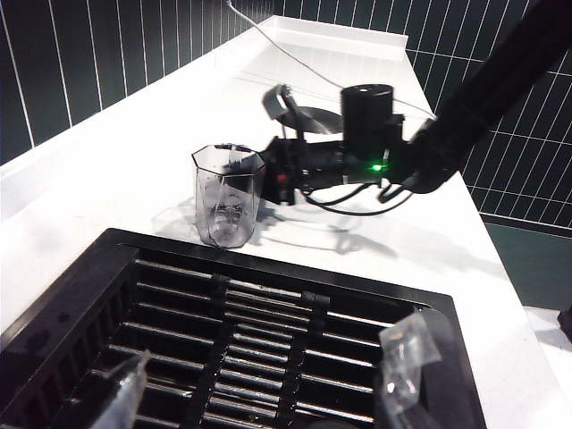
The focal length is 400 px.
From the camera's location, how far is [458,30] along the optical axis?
168.0cm

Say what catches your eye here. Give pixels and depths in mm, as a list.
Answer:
- sink rack (242, 340): 442 mm

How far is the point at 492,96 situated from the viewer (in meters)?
0.402

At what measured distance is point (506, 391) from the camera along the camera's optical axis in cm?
36.4

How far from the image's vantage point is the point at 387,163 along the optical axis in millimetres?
487

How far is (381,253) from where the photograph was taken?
50.6 cm

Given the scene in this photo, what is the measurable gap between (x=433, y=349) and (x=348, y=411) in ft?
0.332

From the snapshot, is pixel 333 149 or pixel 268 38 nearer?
pixel 333 149

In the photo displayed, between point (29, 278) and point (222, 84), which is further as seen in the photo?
point (222, 84)

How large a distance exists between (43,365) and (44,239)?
0.178m

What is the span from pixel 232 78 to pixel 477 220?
749mm

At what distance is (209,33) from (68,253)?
2.487ft

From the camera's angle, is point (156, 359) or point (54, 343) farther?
point (156, 359)

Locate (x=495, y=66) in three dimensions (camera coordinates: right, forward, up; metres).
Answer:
(0.196, 0.396, 0.144)

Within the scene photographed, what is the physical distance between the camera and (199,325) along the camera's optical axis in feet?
1.484

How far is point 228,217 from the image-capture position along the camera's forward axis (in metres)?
0.459

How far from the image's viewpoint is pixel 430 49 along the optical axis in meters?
1.731

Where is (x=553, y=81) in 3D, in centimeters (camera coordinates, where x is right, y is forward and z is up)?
(110.0, 172.2, 56.6)
